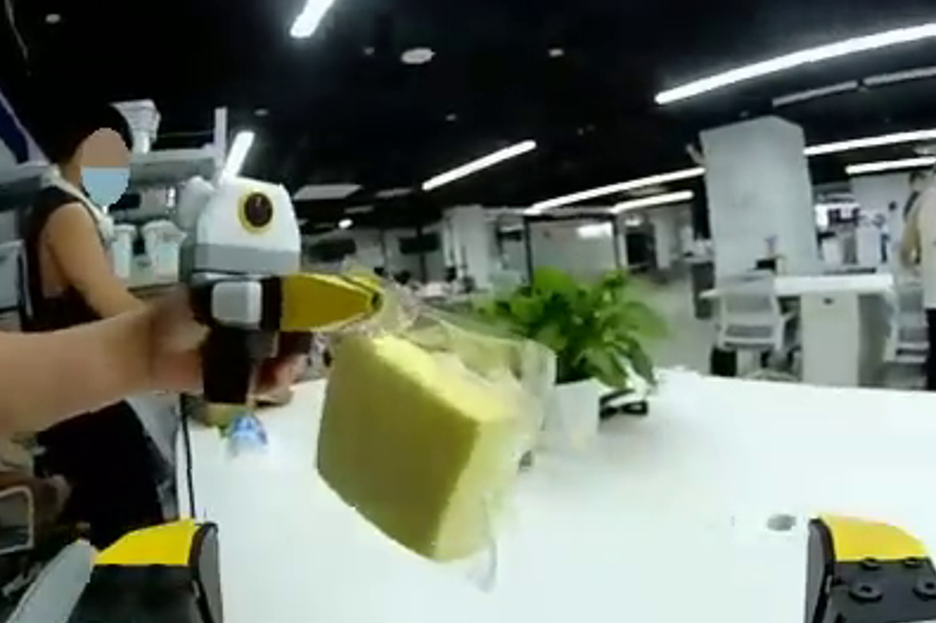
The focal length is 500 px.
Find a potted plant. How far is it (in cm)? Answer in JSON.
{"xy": [593, 323], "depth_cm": 80.6}
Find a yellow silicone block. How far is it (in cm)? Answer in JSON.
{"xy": [420, 434], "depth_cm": 17.0}
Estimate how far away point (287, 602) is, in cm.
44.5
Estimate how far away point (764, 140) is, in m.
4.802
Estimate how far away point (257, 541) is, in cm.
58.2
